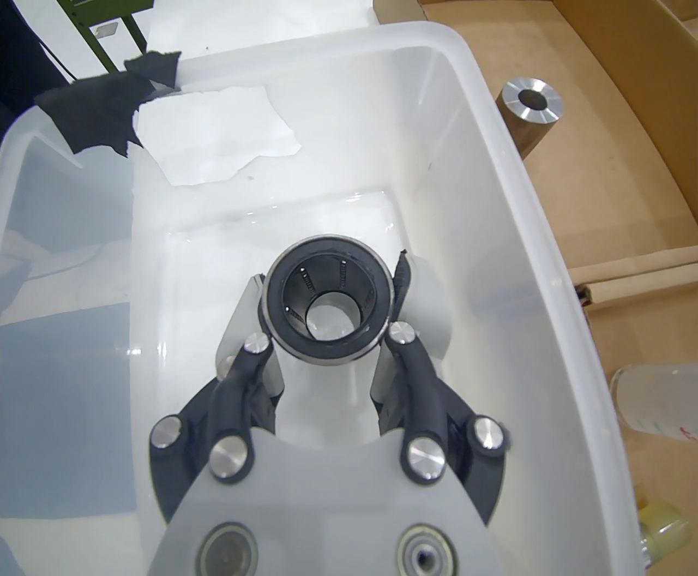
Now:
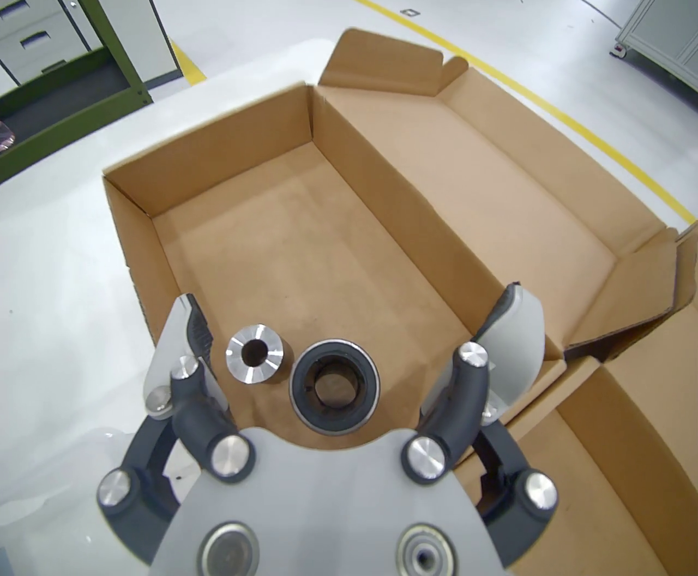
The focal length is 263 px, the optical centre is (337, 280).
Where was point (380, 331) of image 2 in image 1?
[604, 175]
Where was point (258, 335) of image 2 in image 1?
[537, 87]
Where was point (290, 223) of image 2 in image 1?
[520, 54]
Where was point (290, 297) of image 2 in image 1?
hidden
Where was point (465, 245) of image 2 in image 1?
out of view
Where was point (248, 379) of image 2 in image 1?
[525, 117]
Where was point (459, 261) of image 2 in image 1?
out of view
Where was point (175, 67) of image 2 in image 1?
out of view
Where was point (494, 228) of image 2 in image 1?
out of view
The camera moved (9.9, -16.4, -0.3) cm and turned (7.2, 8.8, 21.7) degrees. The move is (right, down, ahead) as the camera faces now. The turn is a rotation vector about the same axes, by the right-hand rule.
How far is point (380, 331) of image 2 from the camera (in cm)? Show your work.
Same point in image 1: (604, 175)
Lens distortion: too large to triangulate
Estimated depth ≈ 22.3 cm
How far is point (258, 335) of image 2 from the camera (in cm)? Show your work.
Same point in image 1: (537, 87)
Lens distortion: too large to triangulate
Estimated depth ≈ 17.5 cm
